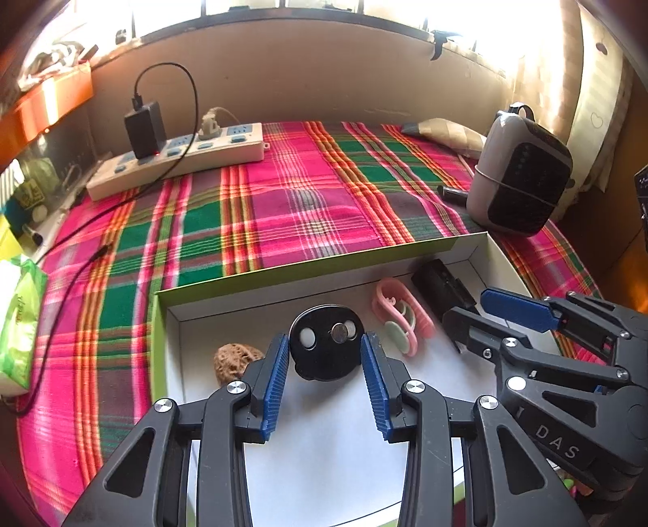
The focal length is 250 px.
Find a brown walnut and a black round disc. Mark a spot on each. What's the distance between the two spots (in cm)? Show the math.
Brown walnut: at (235, 363), depth ≈ 10.9 cm
Black round disc: at (326, 343), depth ≈ 12.4 cm
Difference across the image ≈ 4.4 cm
Depth difference = 12.4 - 10.9 = 1.5 cm
Total distance = √(difference across the image² + depth difference²) = √(4.4² + 1.5²) = 4.6 cm
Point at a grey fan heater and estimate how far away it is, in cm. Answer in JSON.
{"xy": [521, 178], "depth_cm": 17.2}
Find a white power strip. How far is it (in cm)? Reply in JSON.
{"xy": [219, 153], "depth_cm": 24.7}
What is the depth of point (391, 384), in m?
0.080
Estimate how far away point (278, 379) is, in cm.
9.1
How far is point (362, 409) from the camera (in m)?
0.125
